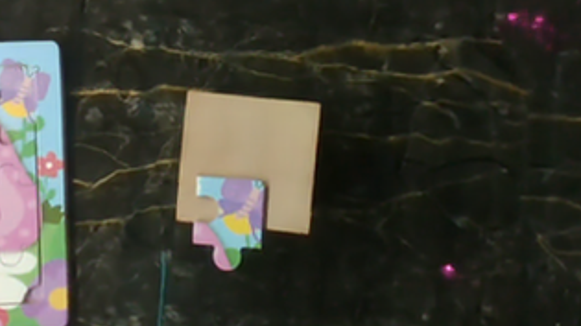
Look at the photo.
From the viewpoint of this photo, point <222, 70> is 41.7cm away.
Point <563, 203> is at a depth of 43.2cm.
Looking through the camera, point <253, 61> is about 41.8cm away.
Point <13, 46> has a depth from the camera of 40.4cm.
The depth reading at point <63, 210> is 40.7cm.
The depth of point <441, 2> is 42.5cm.
